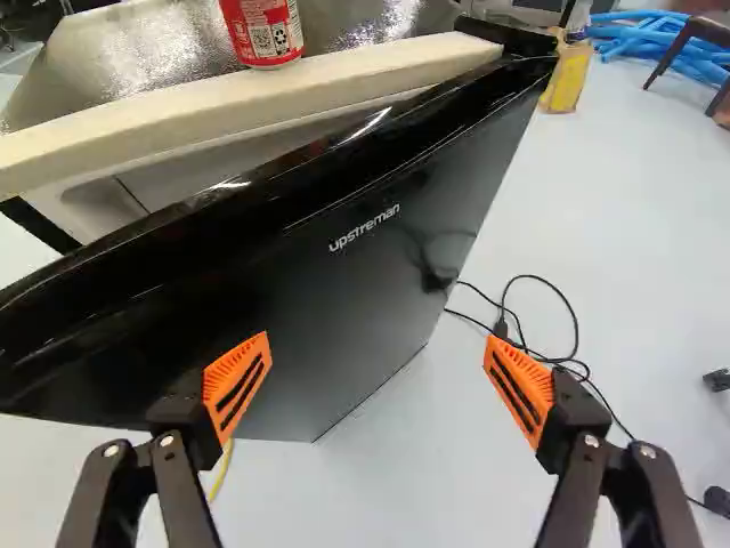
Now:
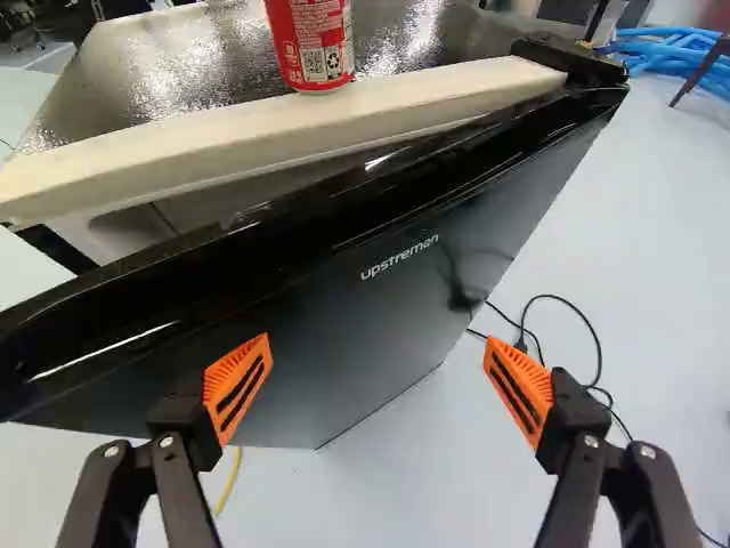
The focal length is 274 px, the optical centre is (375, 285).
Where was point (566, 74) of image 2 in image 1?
[502, 46]
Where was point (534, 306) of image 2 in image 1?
[514, 286]
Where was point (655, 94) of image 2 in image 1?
[629, 77]
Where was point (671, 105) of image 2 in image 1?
[644, 88]
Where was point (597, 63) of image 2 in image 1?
[530, 34]
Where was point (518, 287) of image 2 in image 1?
[498, 269]
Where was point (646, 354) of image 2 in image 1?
[621, 327]
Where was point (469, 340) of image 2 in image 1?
[448, 320]
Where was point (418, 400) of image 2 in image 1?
[404, 380]
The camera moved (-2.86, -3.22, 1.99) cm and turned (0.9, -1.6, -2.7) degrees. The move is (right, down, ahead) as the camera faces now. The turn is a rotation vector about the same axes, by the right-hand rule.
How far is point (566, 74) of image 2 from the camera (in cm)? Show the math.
Match in image 1: (502, 46)
Lens distortion: small
Corrected for the turn = (502, 46) rotated by (-0.9, 1.6, 2.7) degrees = (521, 57)
Disparity in x = 521 − 566 = -45 px
Pixels from centre = 521 − 375 = 146 px
Depth = (focal length × move right − pixels from centre × move ahead) / disparity = (274 × (-2.86) − 146 × 1.99) / (-45) = (-783.64 − 290.54) / (-45) = -1074.18 / (-45) = 23.9 cm
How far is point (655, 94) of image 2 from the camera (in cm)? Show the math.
Match in image 1: (629, 77)
Lens distortion: too large to triangulate
Depth ≈ 194.4 cm
